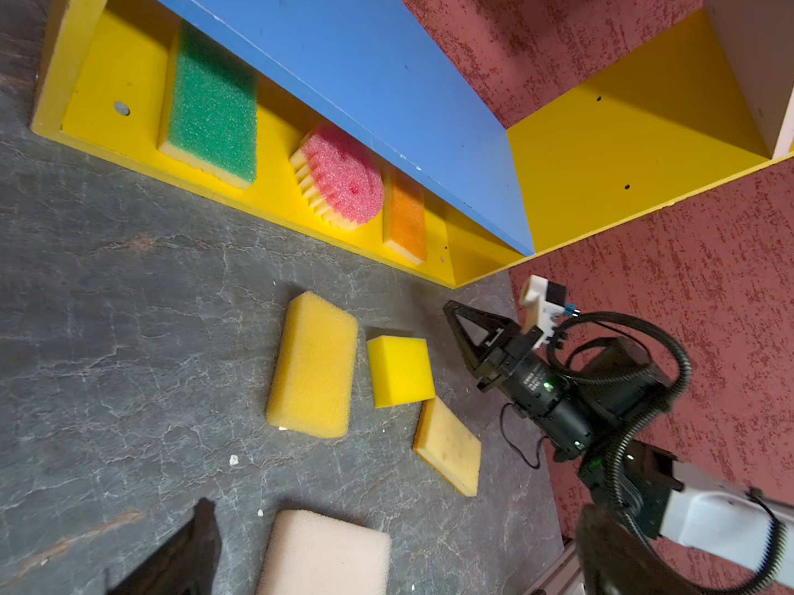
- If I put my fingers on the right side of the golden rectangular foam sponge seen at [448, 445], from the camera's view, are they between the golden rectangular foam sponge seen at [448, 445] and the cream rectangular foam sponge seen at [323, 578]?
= no
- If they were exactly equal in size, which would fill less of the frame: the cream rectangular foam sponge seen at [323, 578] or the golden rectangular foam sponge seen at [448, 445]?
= the golden rectangular foam sponge
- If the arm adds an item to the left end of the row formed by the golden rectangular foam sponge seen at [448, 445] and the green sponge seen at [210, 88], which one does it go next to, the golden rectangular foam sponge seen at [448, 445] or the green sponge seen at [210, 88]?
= the green sponge
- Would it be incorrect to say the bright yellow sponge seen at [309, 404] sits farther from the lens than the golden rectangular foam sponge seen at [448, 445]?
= yes
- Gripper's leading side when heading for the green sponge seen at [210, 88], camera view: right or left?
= left
